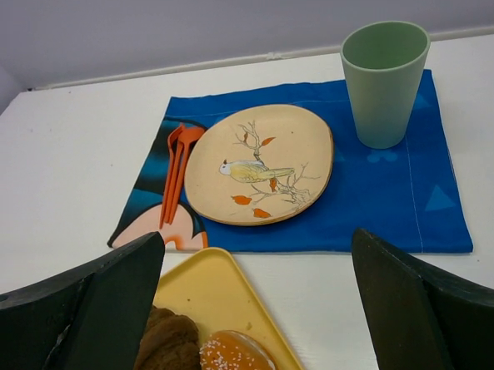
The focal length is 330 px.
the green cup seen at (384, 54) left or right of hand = right
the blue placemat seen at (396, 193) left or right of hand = right
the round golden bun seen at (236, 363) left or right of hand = left
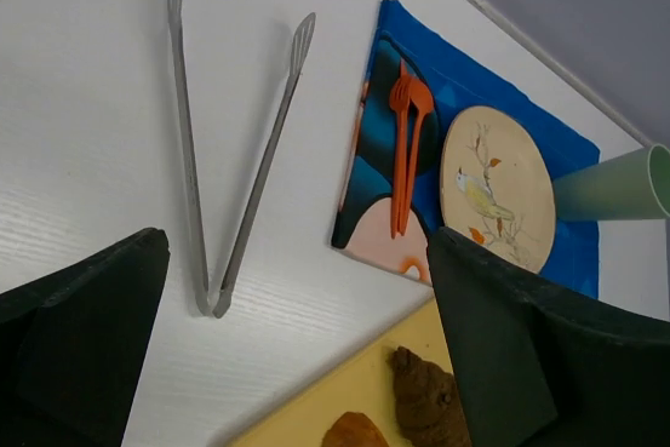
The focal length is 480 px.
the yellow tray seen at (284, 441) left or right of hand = left
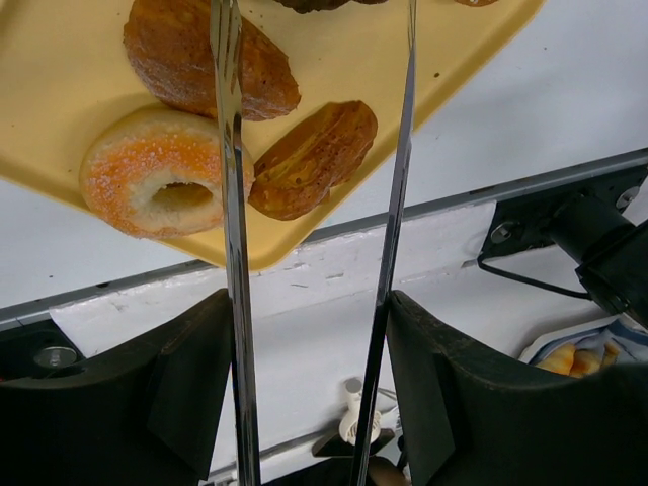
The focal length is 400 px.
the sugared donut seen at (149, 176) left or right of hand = left
